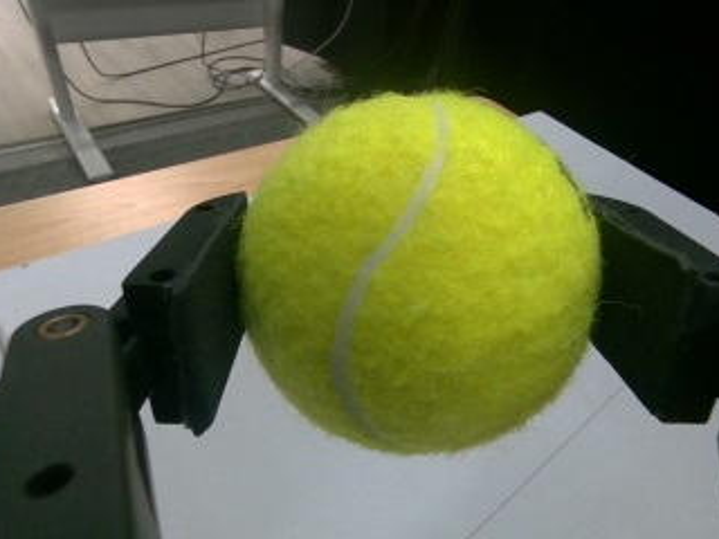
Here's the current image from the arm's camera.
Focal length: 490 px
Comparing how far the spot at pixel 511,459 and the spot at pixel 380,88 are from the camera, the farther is the spot at pixel 380,88.
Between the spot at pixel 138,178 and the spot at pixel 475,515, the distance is 39.4 cm.
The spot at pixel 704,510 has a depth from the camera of 27.0 cm.
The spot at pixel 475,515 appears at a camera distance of 25.1 cm.
